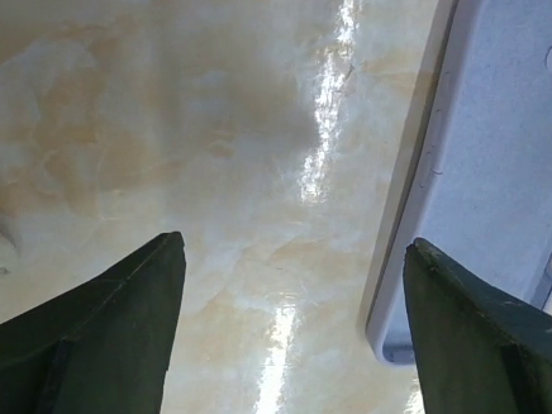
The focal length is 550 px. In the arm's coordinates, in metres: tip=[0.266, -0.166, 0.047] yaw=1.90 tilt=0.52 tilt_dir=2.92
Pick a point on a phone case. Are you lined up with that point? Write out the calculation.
Phone case: pixel (519, 143)
Going straight down, the gripper lands at: (258, 198)
Gap right in the image ≈ 0.094 m
Gap up in the image ≈ 0.011 m
Image right, in the arm's axes = (cos(yaw), sin(yaw)) = (cos(1.90), sin(1.90)) = (-0.323, 0.946)
Image up, in the arm's axes = (-sin(yaw), cos(yaw)) = (-0.946, -0.323)
Move = gap right × image right + gap up × image up = 0.094 × (-0.323, 0.946) + 0.011 × (-0.946, -0.323) = (-0.041, 0.085) m
Goal = tip + move = (0.266, -0.166) + (-0.041, 0.085) = (0.225, -0.081) m
Length of the move = √((-0.041)² + 0.085²) = 0.094 m
Lined up (within 0.02 m)? 0.094 ≥ 0.02, so no
